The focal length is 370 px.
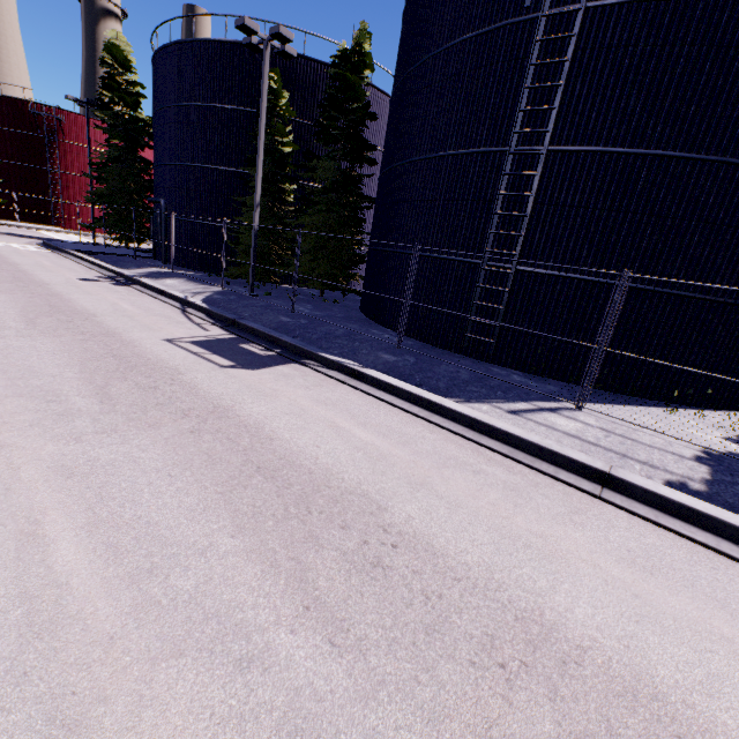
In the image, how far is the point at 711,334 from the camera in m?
9.87

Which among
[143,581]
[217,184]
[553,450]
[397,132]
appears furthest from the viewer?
[217,184]

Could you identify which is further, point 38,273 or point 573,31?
point 38,273

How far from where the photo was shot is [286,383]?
753 centimetres

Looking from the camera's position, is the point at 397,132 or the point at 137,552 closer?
the point at 137,552

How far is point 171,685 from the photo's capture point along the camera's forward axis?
2.31 meters

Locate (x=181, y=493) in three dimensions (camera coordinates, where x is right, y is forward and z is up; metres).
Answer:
(-2.02, 3.97, -1.33)

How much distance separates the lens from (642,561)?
4.09m

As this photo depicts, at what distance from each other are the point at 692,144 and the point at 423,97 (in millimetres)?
7954

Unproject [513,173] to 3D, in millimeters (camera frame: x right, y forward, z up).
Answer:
(3927, 10094, 5347)

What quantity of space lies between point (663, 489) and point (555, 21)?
11.3m

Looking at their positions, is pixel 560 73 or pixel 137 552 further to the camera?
pixel 560 73

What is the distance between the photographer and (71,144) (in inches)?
1593

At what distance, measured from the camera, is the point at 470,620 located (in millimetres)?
3068

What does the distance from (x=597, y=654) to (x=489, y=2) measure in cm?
1466

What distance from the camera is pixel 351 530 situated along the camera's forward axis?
384 centimetres

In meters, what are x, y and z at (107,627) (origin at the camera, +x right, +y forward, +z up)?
(-1.82, 2.57, -1.80)

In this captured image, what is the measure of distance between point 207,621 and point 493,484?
149 inches

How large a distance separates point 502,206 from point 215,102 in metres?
18.8

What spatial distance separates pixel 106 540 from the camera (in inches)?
128

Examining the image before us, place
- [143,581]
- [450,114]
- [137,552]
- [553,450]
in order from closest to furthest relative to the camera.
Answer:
1. [143,581]
2. [137,552]
3. [553,450]
4. [450,114]

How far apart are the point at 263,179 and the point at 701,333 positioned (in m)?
20.3

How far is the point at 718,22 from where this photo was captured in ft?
26.8
